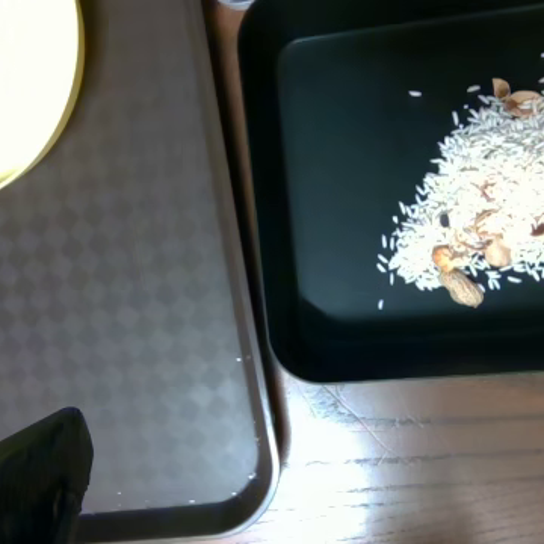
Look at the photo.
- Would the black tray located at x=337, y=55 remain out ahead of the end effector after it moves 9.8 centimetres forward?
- Yes
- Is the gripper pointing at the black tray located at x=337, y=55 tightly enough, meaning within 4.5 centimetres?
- No
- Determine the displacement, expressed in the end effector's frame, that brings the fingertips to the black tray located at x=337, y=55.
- Right: 0.7 centimetres / up: 6.7 centimetres / forward: 21.1 centimetres
